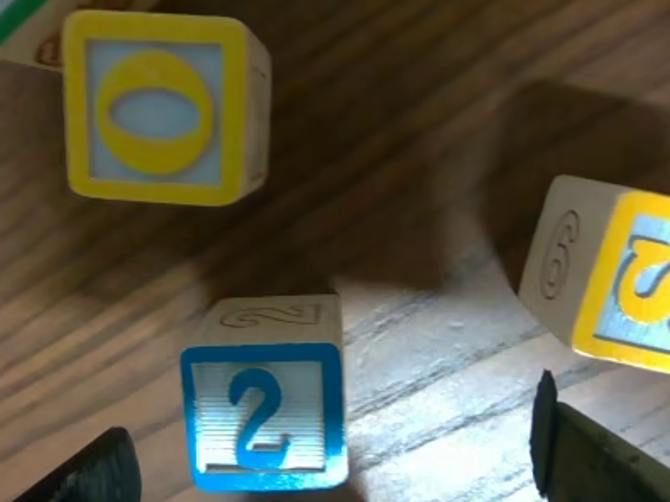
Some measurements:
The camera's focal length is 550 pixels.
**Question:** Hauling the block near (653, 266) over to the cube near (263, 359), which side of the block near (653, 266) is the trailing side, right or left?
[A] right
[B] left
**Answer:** A

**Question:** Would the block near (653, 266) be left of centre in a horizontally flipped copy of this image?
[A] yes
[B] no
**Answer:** A

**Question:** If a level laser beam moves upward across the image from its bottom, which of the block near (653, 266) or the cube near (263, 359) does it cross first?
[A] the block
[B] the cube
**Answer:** B

